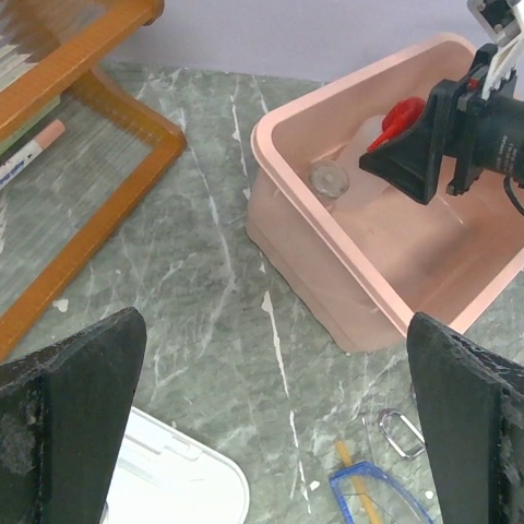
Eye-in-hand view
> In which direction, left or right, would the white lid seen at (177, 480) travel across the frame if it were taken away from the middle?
Left
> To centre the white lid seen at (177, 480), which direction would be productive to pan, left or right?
Left
